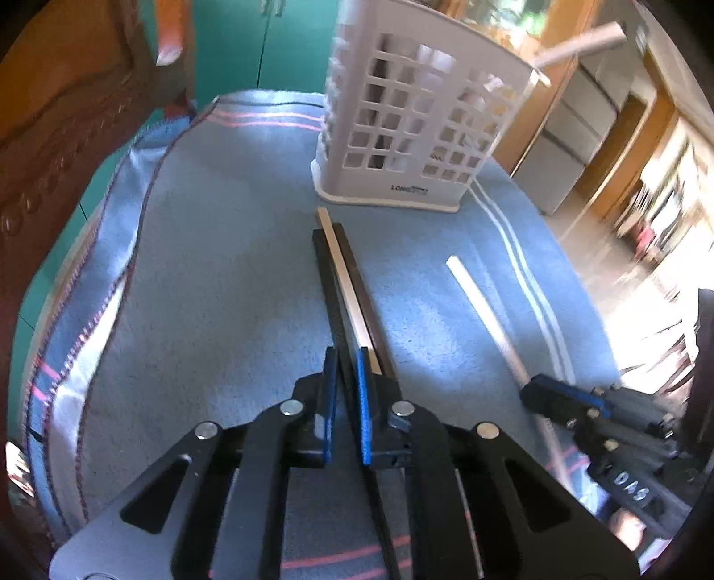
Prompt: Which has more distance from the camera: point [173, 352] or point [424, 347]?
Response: point [424, 347]

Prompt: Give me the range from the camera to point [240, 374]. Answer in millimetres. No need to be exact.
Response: 110

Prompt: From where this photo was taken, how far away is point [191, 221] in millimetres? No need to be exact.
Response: 144

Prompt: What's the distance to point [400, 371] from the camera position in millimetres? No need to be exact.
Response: 130

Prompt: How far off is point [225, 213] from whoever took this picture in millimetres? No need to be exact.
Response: 160

